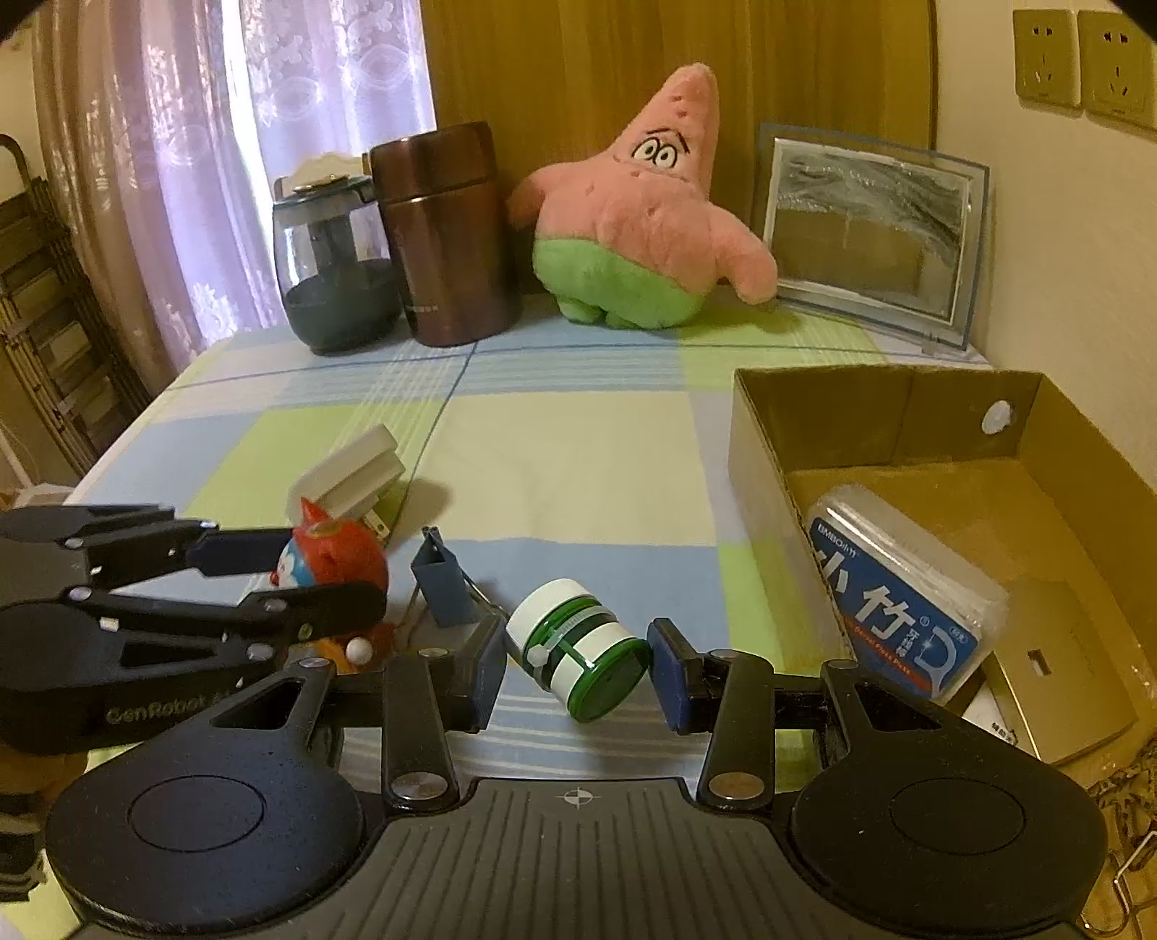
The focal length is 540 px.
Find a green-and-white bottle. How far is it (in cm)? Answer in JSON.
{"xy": [579, 651], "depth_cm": 12.5}
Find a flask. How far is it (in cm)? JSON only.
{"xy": [449, 232], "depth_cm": 39.9}
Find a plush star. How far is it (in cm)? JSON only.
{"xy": [637, 218], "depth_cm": 35.8}
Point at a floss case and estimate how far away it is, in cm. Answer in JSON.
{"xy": [904, 601], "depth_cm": 15.3}
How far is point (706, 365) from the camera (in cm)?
38.3
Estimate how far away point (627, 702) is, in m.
0.195
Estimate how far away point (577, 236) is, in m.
0.382
